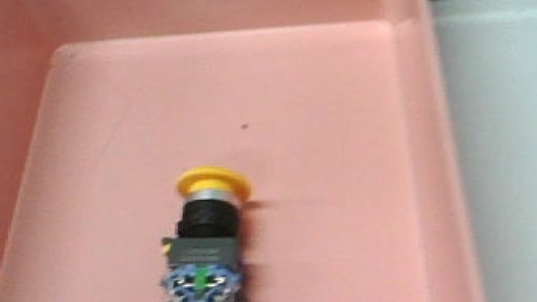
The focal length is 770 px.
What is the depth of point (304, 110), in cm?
44.5
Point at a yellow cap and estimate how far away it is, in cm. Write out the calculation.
Position in the image: (205, 178)
Opposite edges: (178, 180), (249, 186)
Span in the image = √((249 − 178)² + (186 − 180)²) = 71 px
Physical span ≈ 3.5 cm
Distance from the camera = focal length × physical span / span in the image = 770 × 3.5 / 71 = 38.0 cm
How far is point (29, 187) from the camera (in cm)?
43.3
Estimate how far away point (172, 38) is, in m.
0.490
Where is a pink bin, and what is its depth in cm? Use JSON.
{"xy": [125, 41], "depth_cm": 49.3}
